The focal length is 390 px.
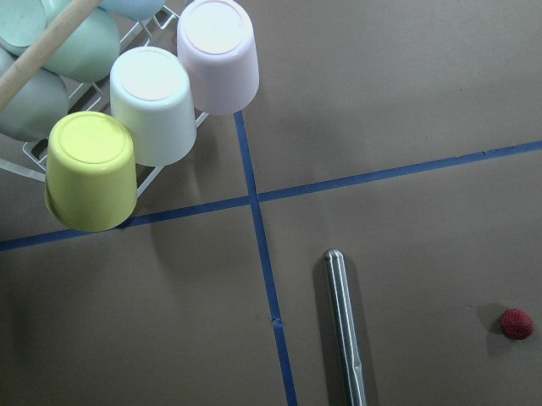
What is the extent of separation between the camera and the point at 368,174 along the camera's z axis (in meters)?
0.44

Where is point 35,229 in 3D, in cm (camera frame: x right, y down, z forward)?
(-25.8, 2.7, 42.9)

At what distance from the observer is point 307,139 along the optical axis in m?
0.45

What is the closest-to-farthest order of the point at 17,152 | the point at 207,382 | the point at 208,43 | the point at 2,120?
1. the point at 208,43
2. the point at 2,120
3. the point at 207,382
4. the point at 17,152

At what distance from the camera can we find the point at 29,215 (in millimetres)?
431

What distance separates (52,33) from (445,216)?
40.4 cm

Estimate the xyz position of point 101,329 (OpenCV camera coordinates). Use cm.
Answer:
(-18.0, 13.1, 41.6)

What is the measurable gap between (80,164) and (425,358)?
14.89 inches

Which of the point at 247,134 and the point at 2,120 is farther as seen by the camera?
the point at 247,134

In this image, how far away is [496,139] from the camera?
446 mm

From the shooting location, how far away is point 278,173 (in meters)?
0.44

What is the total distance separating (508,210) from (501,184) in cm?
2.9

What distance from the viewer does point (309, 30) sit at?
1.517 feet

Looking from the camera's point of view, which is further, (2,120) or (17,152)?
(17,152)

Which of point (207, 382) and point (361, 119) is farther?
point (361, 119)

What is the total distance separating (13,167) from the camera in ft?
1.11

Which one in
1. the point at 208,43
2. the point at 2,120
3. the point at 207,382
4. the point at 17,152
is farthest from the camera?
the point at 17,152

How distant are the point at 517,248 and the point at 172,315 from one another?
0.38 m

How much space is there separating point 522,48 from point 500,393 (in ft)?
1.28

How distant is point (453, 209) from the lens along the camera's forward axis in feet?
1.43

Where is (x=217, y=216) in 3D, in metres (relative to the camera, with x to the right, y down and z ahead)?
(-0.059, 0.013, 0.433)

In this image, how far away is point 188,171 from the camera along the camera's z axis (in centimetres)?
43.9

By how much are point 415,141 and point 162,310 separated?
335 mm
